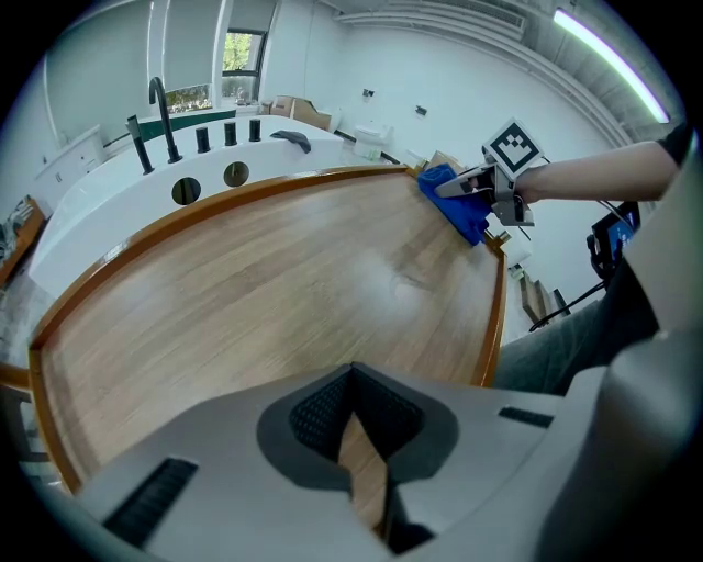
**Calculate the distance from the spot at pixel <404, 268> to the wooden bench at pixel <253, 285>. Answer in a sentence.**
The spot at pixel <404, 268> and the wooden bench at pixel <253, 285> sit about 0.144 m from each other.

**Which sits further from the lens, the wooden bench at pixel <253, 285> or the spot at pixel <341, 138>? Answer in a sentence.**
Checking the spot at pixel <341, 138> against the wooden bench at pixel <253, 285>, the farther from the camera turns out to be the spot at pixel <341, 138>.

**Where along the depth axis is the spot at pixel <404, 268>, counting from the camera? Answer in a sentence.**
The distance from the camera to the spot at pixel <404, 268> is 0.172 m.

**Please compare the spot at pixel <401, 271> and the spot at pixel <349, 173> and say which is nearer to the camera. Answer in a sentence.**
From the camera's viewpoint, the closer of the spot at pixel <401, 271> and the spot at pixel <349, 173> is the spot at pixel <401, 271>.

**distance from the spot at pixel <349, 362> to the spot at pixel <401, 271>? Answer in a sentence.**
The distance separating the spot at pixel <349, 362> and the spot at pixel <401, 271> is roughly 0.104 m.

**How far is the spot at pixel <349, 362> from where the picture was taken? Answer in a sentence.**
Looking through the camera, the spot at pixel <349, 362> is about 0.110 m away.

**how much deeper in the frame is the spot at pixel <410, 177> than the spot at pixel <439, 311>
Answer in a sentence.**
The distance from the camera to the spot at pixel <410, 177> exceeds that to the spot at pixel <439, 311> by 0.158 m.

